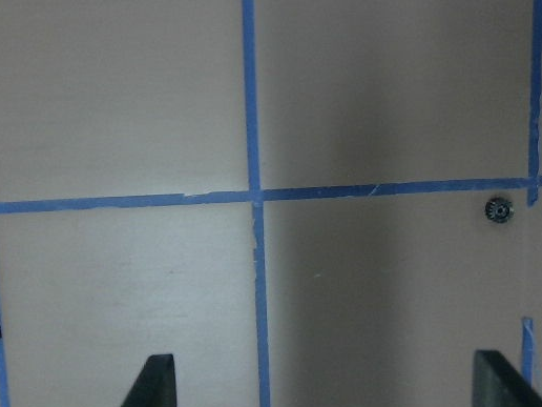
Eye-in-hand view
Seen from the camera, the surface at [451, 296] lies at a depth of 438 mm.
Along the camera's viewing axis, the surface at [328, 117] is 416 mm out.
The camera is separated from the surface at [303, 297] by 441 mm.
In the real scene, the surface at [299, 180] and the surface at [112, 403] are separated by 270 mm, point to point.
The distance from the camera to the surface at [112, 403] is 462 mm.
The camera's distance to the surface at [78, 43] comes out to 412 mm.
